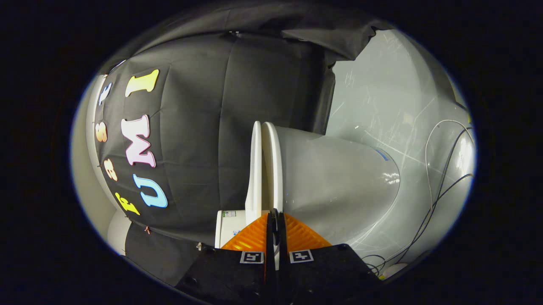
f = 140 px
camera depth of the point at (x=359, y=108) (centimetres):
49.7
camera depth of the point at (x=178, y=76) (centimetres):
46.6
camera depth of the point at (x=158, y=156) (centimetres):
62.6
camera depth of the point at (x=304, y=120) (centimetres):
73.3
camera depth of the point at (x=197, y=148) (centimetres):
67.0
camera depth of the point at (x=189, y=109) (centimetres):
57.2
